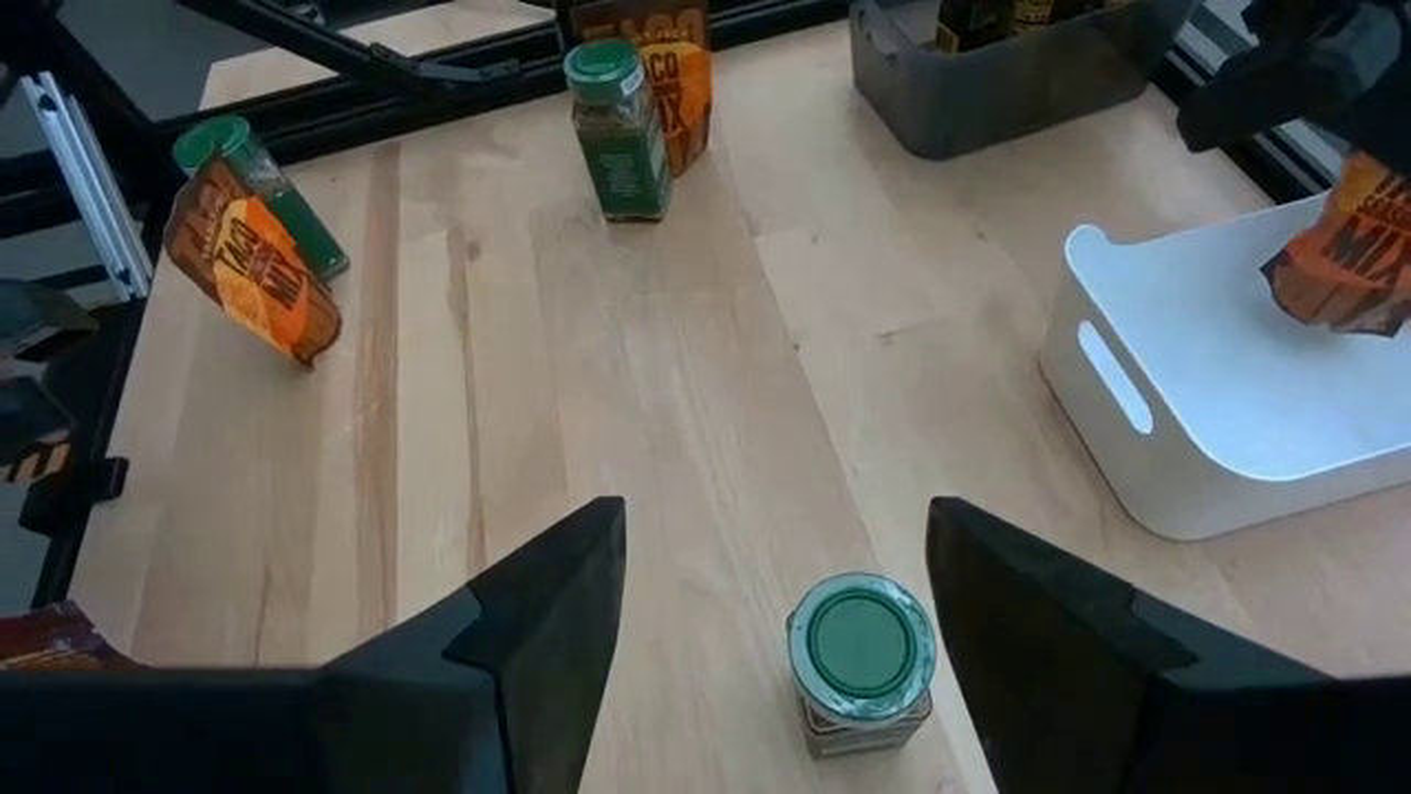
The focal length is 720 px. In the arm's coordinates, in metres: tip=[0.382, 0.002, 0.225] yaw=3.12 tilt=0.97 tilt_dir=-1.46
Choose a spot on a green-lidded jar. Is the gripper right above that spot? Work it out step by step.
Green-lidded jar: at (614, 109)
Spot straight below the gripper: (822, 698)
Offset right in the picture ~ -0.091 m
Offset up in the picture ~ 0.318 m
Picture right, in the arm's axes = (cos(yaw), sin(yaw)) = (cos(3.12), sin(3.12)) = (-1.000, 0.022)
Picture up, in the arm's axes = (-sin(yaw), cos(yaw)) = (-0.022, -1.000)
Move = offset right * picture right + offset up * picture up = -0.091 * (-1.000, 0.022) + 0.318 * (-0.022, -1.000) = (0.084, -0.320) m
Target = tip + move = (0.382, 0.002) + (0.084, -0.320) = (0.466, -0.318) m
Length of the move = sqrt(0.084**2 + (-0.320)**2) = 0.331 m
Lined up (within 0.02 m)? 0.331 >= 0.02, so no
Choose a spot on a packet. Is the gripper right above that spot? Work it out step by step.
Packet: at (228, 241)
Spot straight below the gripper: (822, 698)
Offset right in the picture ~ -0.304 m
Offset up in the picture ~ 0.245 m
Picture right, in the arm's axes = (cos(yaw), sin(yaw)) = (cos(3.12), sin(3.12)) = (-1.000, 0.022)
Picture up, in the arm's axes = (-sin(yaw), cos(yaw)) = (-0.022, -1.000)
Move = offset right * picture right + offset up * picture up = -0.304 * (-1.000, 0.022) + 0.245 * (-0.022, -1.000) = (0.299, -0.252) m
Target = tip + move = (0.382, 0.002) + (0.299, -0.252) = (0.681, -0.250) m
Length of the move = sqrt(0.299**2 + (-0.252)**2) = 0.391 m
Lined up (within 0.02 m)? 0.391 >= 0.02, so no
